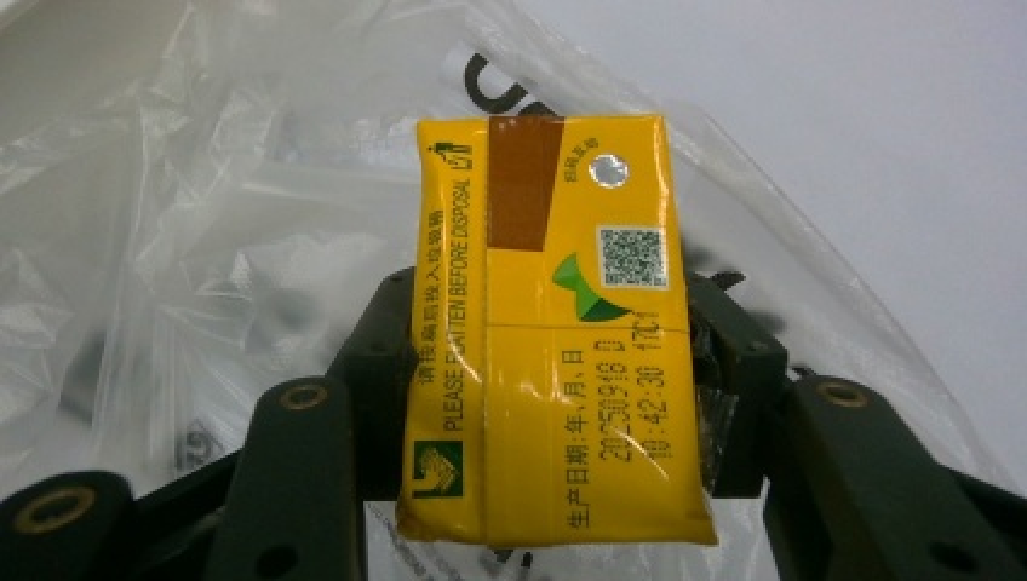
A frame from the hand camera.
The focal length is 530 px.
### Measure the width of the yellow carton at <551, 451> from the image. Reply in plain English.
It measures about 4.1 centimeters.

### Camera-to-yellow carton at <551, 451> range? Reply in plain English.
It's 7.3 centimeters away.

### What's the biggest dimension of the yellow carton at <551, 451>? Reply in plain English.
Looks like 6.6 centimeters.

